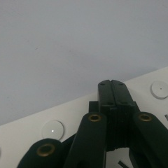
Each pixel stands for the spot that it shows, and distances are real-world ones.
What distance is there between pixel (x=167, y=75) and pixel (x=12, y=55)? A rough figure will do. The direct distance between pixel (x=167, y=75) and pixel (x=12, y=55) works out to 15 centimeters.
Would you say pixel (x=132, y=138) lies more than 3.8 centimeters from where the camera is? Yep
Which one is closer to the lens, pixel (x=167, y=75) or pixel (x=134, y=140), in this image? Depth-wise, of pixel (x=167, y=75) and pixel (x=134, y=140), the nearer is pixel (x=134, y=140).
Is pixel (x=4, y=8) farther from the camera than pixel (x=12, y=55), or is it the other way around? In this photo, of pixel (x=4, y=8) and pixel (x=12, y=55), the more distant one is pixel (x=4, y=8).
Is pixel (x=68, y=57) more distant from the camera than 40 centimeters? Nope
Please tell me the depth of pixel (x=22, y=55) as seen from the camera. A rough figure will do. Pixel (x=22, y=55) has a depth from the camera of 17 centimeters.
Any idea how far pixel (x=22, y=55) is from pixel (x=132, y=138)? A rough figure will do. The distance of pixel (x=22, y=55) from pixel (x=132, y=138) is about 14 centimeters.
Pixel (x=4, y=8) from pixel (x=134, y=140), distance? A rough figure will do. The distance from pixel (x=4, y=8) to pixel (x=134, y=140) is 22 centimeters.
